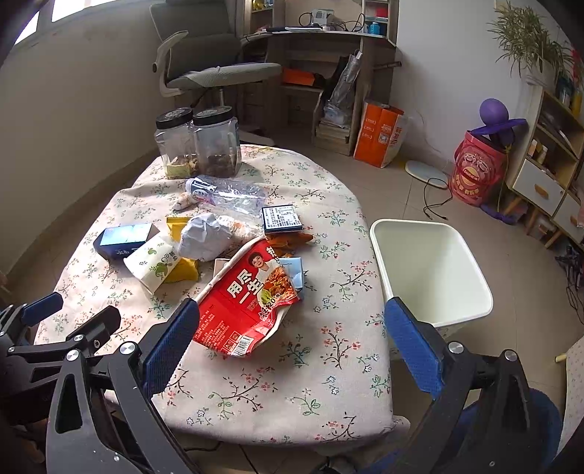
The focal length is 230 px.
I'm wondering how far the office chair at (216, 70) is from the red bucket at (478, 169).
Approximately 128.6 centimetres.
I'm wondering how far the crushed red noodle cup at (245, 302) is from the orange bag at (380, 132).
Approximately 111.7 centimetres.
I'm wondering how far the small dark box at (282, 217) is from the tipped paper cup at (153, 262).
Approximately 21.1 centimetres.
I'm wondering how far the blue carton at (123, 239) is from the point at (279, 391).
Approximately 32.5 centimetres.
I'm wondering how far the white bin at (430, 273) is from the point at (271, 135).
Approximately 130.8 centimetres.
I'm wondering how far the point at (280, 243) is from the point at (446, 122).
Approximately 132.2 centimetres.
